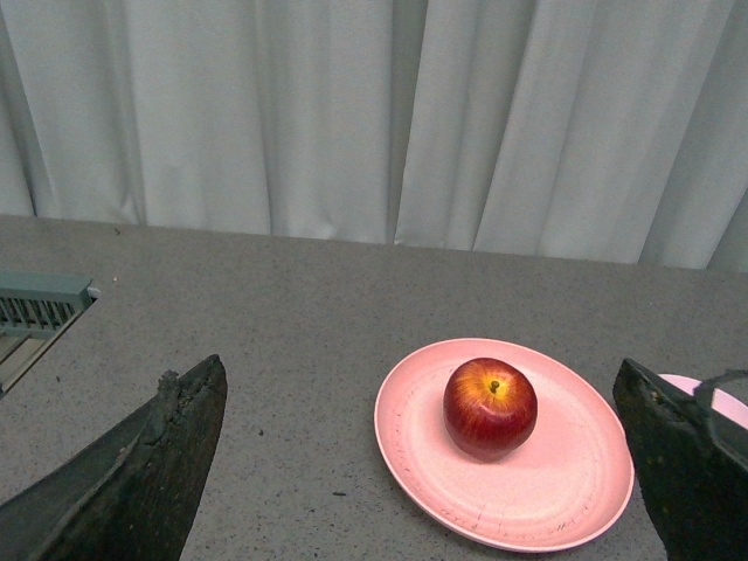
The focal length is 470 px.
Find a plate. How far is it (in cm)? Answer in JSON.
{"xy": [552, 496], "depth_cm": 38.5}
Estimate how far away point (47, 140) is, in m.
0.696
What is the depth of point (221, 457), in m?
0.407
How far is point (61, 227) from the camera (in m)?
0.760
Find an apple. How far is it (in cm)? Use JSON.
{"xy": [489, 396], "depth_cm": 38.6}
